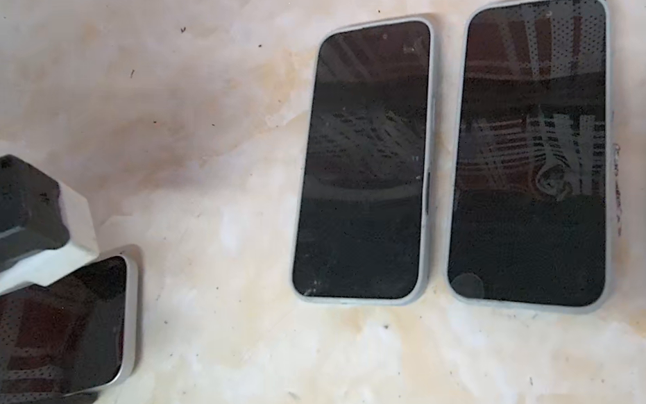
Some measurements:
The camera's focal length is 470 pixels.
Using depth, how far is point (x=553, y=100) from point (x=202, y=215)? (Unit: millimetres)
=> They're about 211 millimetres apart.
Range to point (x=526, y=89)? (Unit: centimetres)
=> 21.5 centimetres, roughly.
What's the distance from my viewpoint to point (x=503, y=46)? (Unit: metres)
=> About 0.228 metres.
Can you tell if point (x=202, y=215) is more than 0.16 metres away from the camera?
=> yes
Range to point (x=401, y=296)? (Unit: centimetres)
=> About 21.9 centimetres from the camera.
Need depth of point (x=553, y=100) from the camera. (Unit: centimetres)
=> 20.7 centimetres or so.
